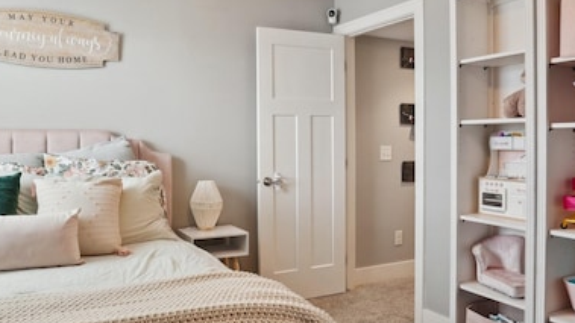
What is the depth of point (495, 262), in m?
2.457
